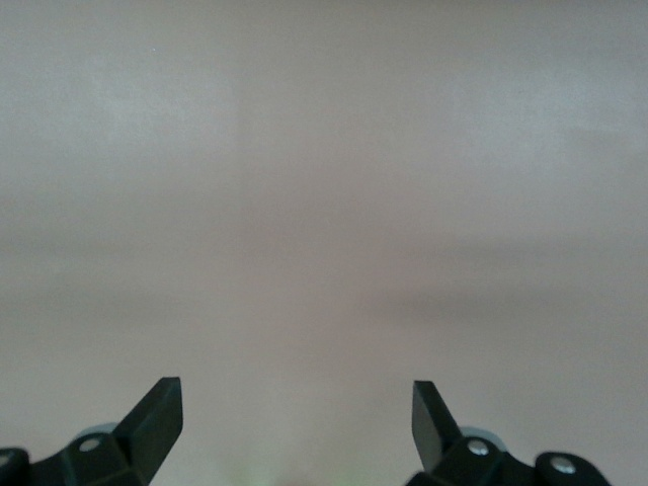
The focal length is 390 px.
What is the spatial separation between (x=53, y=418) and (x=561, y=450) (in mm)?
863

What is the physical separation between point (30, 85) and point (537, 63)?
2.238 ft

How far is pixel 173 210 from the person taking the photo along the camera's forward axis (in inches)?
22.16

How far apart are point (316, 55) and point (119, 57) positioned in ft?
0.853

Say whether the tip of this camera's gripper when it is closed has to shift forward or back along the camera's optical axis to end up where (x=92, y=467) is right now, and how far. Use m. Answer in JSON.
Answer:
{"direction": "back", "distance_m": 0.066}

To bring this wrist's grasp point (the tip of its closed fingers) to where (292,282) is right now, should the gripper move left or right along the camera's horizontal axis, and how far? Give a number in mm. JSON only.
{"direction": "left", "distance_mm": 41}

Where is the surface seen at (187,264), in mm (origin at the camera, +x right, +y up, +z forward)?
(-207, -30, 582)

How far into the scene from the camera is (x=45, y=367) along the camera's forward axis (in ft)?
2.024

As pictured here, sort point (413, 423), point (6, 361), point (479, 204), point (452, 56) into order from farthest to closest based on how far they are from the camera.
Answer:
point (6, 361) > point (479, 204) > point (452, 56) > point (413, 423)

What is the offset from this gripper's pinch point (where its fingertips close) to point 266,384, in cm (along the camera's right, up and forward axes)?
(-8.6, -16.6, 46.9)

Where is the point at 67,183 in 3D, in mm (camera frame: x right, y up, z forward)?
(-367, 86, 550)

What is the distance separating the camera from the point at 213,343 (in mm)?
613

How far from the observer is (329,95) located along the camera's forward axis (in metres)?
0.533

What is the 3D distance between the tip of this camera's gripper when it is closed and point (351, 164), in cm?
43.0

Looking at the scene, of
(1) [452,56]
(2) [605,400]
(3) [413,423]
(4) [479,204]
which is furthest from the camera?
(2) [605,400]

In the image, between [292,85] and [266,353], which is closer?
[292,85]

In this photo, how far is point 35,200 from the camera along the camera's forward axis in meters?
0.555

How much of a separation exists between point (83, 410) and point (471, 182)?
0.711 meters

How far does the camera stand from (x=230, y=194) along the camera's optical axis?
22.06 inches

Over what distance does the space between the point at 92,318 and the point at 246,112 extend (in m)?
0.392

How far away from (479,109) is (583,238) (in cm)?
25.5

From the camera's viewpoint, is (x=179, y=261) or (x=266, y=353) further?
(x=266, y=353)

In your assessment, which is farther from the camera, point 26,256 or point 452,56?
point 26,256

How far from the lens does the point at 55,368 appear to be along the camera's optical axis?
61.8cm

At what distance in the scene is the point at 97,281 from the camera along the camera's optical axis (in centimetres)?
58.5

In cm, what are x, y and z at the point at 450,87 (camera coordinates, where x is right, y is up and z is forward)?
(16.9, 21.5, 53.3)

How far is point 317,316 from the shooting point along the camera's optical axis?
0.606 metres
